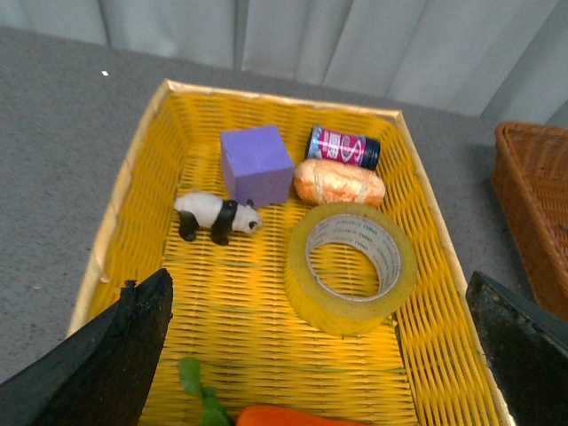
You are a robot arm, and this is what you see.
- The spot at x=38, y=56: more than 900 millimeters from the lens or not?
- No
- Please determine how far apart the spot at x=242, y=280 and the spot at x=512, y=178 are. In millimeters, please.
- 326 millimeters
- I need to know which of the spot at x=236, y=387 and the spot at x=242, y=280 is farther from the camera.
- The spot at x=242, y=280
